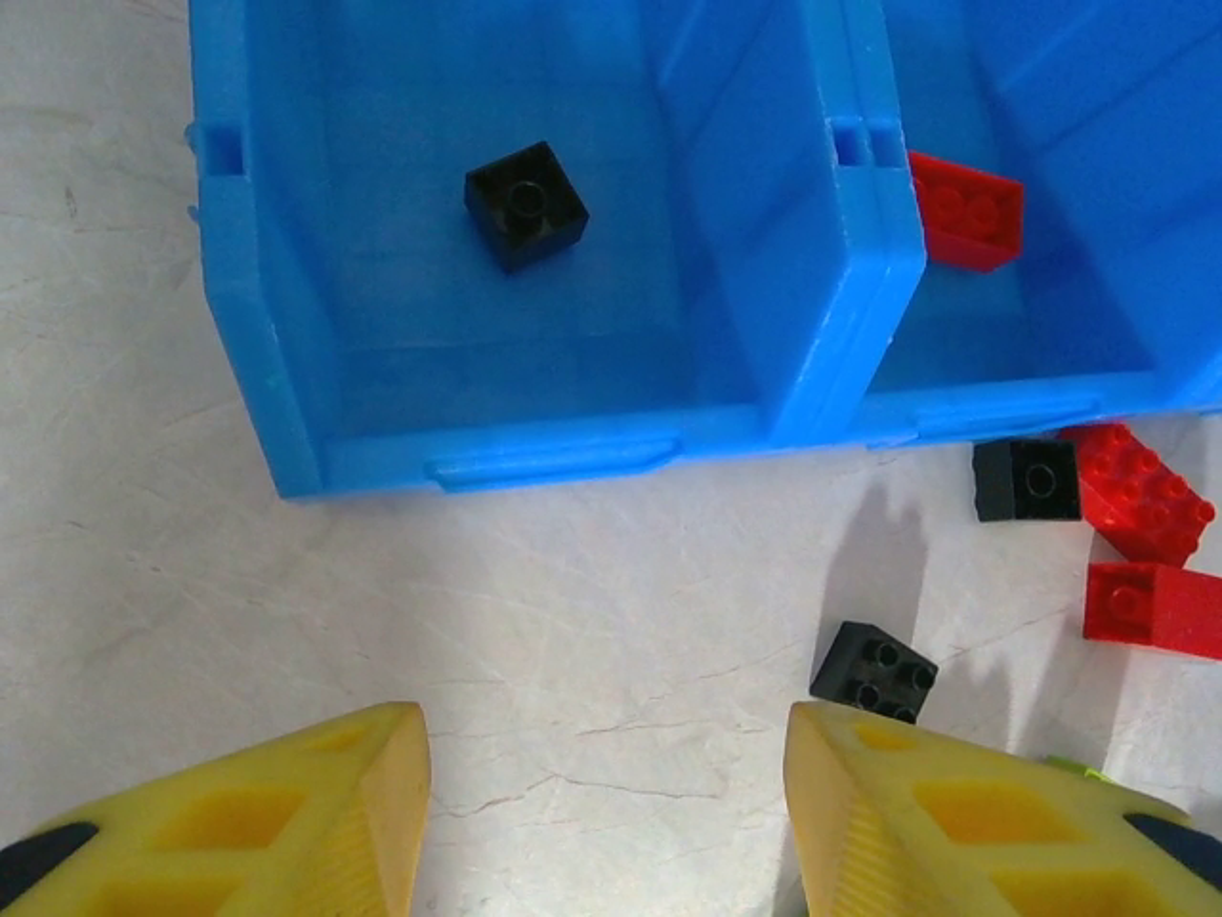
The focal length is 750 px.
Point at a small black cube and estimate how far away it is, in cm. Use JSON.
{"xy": [527, 211], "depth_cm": 25.5}
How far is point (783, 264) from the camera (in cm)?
20.7
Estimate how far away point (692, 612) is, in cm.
27.3
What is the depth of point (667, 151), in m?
0.29
